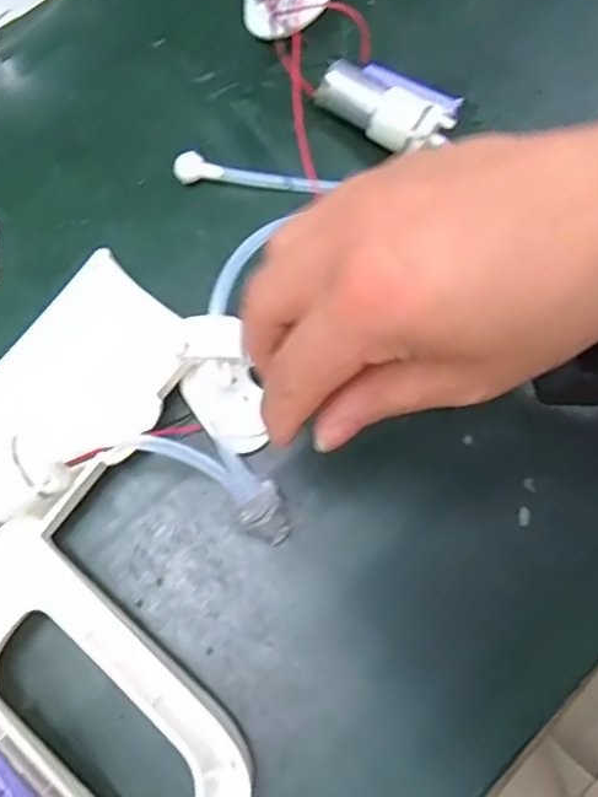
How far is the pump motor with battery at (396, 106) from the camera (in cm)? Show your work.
Opposite edges: (322, 76), (453, 129)
Real size ≈ 7.0 cm
Size in the image = √((453 - 322)² + (129 - 76)²) = 141 px
Focal length ≈ 690 px
Depth = focal length × real size / size in the image = 690 × 7.0 / 141 = 34.3 cm
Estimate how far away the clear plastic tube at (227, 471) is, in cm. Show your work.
Opposite edges: (141, 434), (286, 537)
Real size ≈ 7.0 cm
Size in the image = √((286 - 141)² + (537 - 434)²) = 178 px
Depth = focal length × real size / size in the image = 690 × 7.0 / 178 = 27.1 cm
